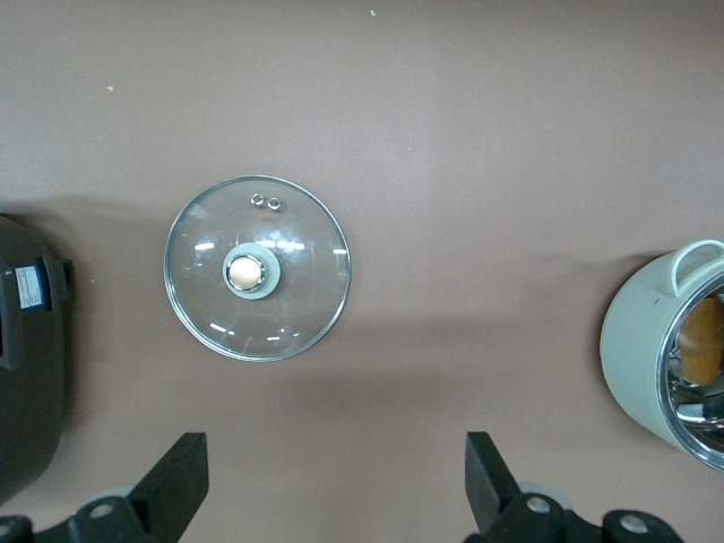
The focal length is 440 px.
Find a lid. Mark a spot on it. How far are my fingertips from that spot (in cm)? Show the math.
Where the fingertips would meet: at (337, 442), depth: about 16.4 cm
Lid: at (257, 270), depth: about 50.5 cm
Forward = object depth - fingertip depth = 50.5 - 16.4 = 34.1 cm
Right of the fingertips: about -11.4 cm
Down from the fingertips: about -6.9 cm
Distance = sqrt(forward^2 + right^2 + down^2) = sqrt(34.1^2 + (-11.4)^2 + (-6.9)^2) = 36.6 cm
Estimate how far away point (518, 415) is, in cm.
57.8
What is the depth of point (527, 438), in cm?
58.1
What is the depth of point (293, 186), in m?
0.55
